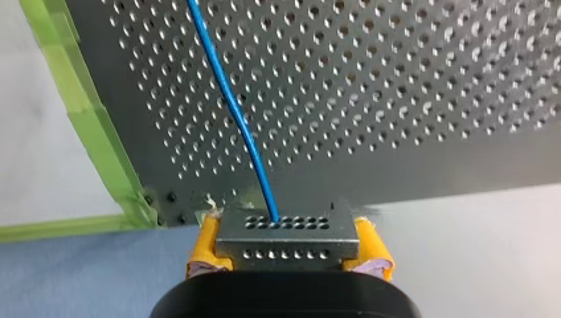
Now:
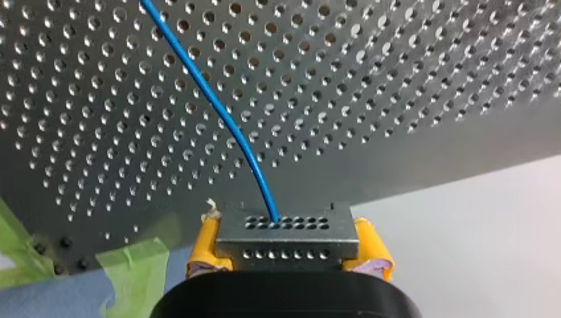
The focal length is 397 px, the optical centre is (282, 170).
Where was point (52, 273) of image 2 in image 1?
[155, 223]
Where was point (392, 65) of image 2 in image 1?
[504, 63]
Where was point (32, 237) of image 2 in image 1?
[144, 189]
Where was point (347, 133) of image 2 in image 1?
[447, 125]
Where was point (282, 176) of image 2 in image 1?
[376, 160]
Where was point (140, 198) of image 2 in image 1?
[243, 165]
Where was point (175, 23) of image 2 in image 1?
[304, 8]
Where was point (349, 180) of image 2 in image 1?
[441, 171]
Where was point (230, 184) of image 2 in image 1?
[326, 162]
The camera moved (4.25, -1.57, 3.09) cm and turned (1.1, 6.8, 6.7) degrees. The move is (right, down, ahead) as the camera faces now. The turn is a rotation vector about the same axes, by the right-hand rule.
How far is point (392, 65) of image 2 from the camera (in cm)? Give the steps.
Match in image 1: (504, 63)
Lens distortion: small
With the camera's turn undone = (504, 63) rotated by (-1.1, -6.8, -6.7) degrees = (432, 56)
Parallax in x = 432 - 392 = 40 px
Pixels from centre = 432 - 282 = 150 px
Depth = (focal length * move right - pixels from centre * move ahead) / parallax = (397 * 4.25 - 150 * 3.09) / 40 = (1687.25 - 463.5) / 40 = 1223.75 / 40 = 30.6 cm
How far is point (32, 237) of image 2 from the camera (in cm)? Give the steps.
Match in image 1: (144, 189)
Lens distortion: small
With the camera's turn undone = (144, 189) rotated by (-1.1, -6.8, -6.7) degrees = (92, 217)
Parallax in x = 92 - 32 = 60 px
Pixels from centre = 92 - 282 = -190 px
Depth = (focal length * move right - pixels from centre * move ahead) / parallax = (397 * 4.25 - (-190) * 3.09) / 60 = (1687.25 - (-587.1)) / 60 = 2274.35 / 60 = 37.9 cm
